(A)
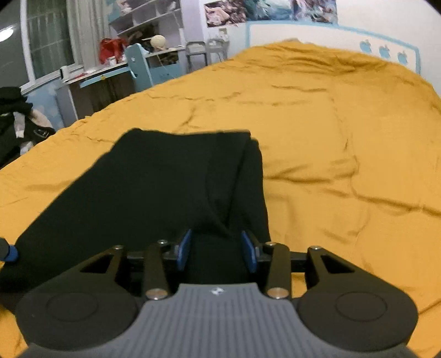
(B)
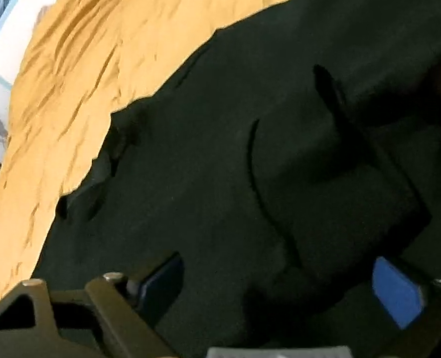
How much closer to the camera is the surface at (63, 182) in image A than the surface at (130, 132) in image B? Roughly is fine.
10 centimeters
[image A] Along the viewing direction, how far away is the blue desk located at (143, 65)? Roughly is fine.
106 centimeters
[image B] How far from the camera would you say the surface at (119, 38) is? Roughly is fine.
93 centimeters
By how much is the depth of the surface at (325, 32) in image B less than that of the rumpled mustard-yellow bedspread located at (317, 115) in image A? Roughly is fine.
23 centimeters
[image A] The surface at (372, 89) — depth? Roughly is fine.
83 centimeters
